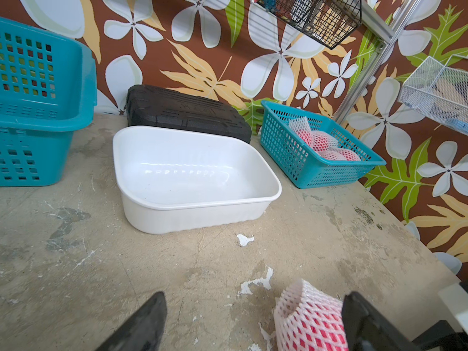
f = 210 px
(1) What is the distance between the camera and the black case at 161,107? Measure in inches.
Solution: 15 inches
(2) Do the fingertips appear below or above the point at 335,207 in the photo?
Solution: below
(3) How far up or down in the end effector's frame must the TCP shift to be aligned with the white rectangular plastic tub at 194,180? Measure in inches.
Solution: 3 inches down
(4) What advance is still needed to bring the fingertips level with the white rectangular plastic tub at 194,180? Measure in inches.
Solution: 11 inches
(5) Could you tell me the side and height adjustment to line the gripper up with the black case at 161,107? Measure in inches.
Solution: 7 inches left; 1 inch up
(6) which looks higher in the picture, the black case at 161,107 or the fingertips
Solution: the black case at 161,107
